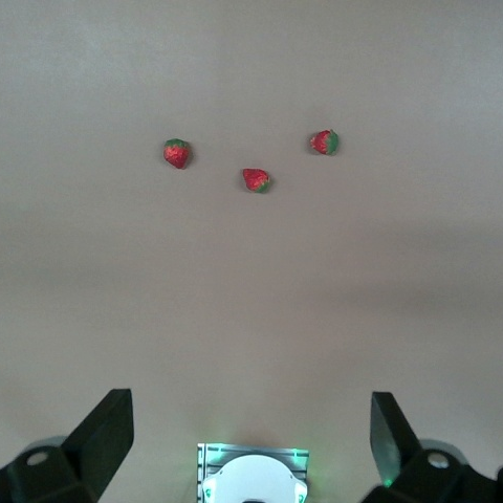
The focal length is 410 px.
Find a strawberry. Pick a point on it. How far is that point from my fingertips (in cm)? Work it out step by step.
Where the fingertips would meet: at (255, 400), depth ≈ 16.4 cm
Strawberry: at (176, 149), depth ≈ 52.6 cm
Ahead = object depth - fingertip depth = 52.6 - 16.4 = 36.2 cm
Right of the fingertips ≈ -12.7 cm
Down from the fingertips ≈ -19.5 cm
Total distance = √(ahead² + right² + down²) = √(36.2² + (-12.7)² + (-19.5)²) = 43.0 cm
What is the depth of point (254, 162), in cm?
55.9
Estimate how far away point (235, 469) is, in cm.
69.6
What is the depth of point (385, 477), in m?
0.13
